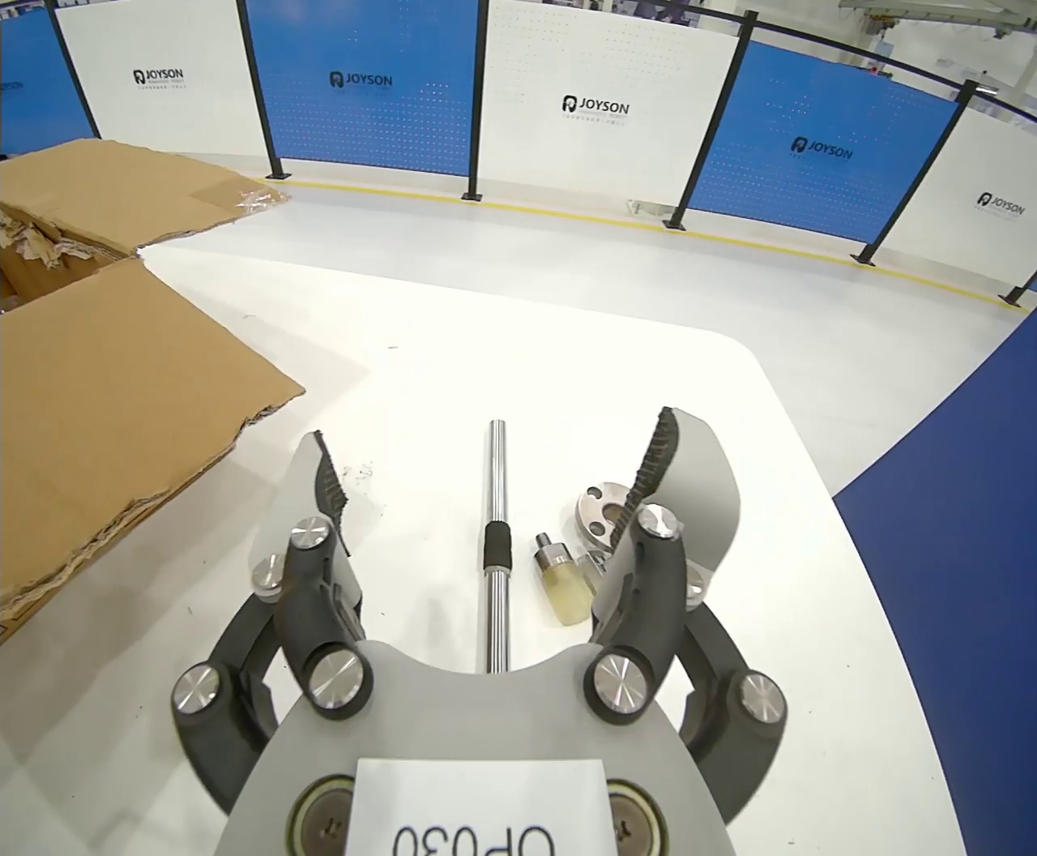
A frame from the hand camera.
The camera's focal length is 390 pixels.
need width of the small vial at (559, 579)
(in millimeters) 26 mm
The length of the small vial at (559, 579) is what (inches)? 2.4 in
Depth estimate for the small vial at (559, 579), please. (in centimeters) 25.1 cm
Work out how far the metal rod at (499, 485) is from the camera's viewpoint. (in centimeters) 31.2 cm
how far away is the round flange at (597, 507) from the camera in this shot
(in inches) 11.2 in
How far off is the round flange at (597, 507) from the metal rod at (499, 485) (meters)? 0.077 m
